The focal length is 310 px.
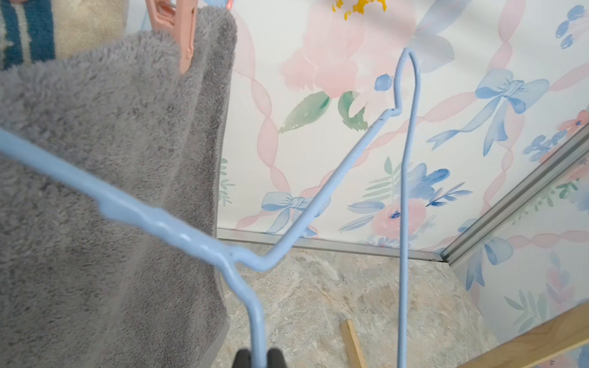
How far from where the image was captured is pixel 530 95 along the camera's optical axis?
1.979 ft

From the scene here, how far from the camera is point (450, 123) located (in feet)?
1.96

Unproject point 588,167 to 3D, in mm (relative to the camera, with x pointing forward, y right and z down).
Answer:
(701, 581, -32)

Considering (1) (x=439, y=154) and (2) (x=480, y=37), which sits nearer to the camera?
(2) (x=480, y=37)

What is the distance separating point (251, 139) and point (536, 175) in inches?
25.66

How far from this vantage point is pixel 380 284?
2.274ft

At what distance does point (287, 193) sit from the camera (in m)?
0.60

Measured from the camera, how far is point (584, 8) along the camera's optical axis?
20.08 inches

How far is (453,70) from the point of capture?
520mm

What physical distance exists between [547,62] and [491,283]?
49.7cm

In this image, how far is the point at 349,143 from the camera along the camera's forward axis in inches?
22.07

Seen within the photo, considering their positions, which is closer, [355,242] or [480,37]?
[480,37]

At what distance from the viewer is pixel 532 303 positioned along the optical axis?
752 mm

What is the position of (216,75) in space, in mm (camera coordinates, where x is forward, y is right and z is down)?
(202, -53, -67)

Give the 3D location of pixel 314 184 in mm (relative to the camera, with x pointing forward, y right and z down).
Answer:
(605, 33, 0)

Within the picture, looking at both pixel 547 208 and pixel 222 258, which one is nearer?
pixel 222 258

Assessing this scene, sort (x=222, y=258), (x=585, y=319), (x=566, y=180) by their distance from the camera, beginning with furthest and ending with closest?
(x=566, y=180)
(x=585, y=319)
(x=222, y=258)

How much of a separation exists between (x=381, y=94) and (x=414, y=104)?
6.6 centimetres

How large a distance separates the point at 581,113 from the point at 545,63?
0.609 ft

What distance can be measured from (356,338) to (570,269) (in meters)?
0.49

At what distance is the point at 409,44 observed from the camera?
1.537ft

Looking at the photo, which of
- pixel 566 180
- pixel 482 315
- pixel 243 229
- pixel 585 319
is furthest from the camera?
pixel 482 315

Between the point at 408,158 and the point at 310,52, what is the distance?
287 millimetres
